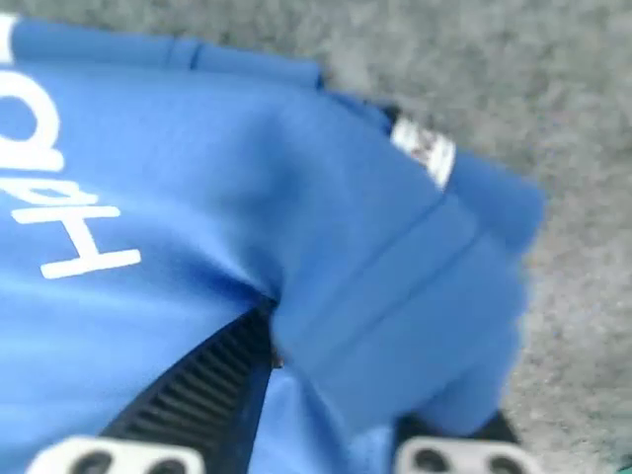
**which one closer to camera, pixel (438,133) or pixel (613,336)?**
pixel (438,133)

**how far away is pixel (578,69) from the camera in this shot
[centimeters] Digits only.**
7.4

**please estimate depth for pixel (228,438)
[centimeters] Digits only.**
8.3

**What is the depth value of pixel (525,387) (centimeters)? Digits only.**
13.3

